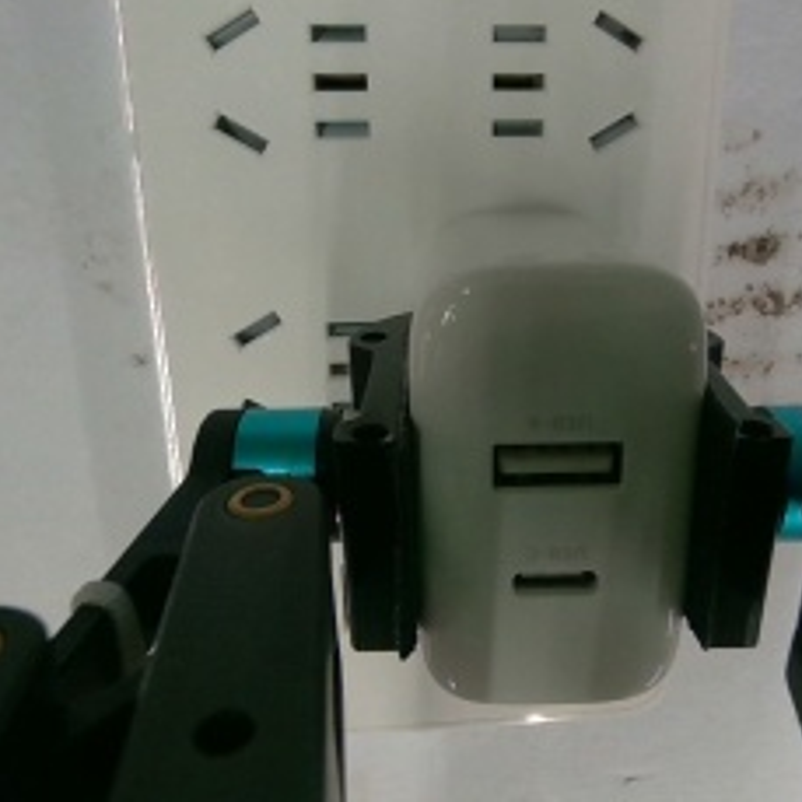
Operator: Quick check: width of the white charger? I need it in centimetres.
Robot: Somewhere near 3.1 centimeters.
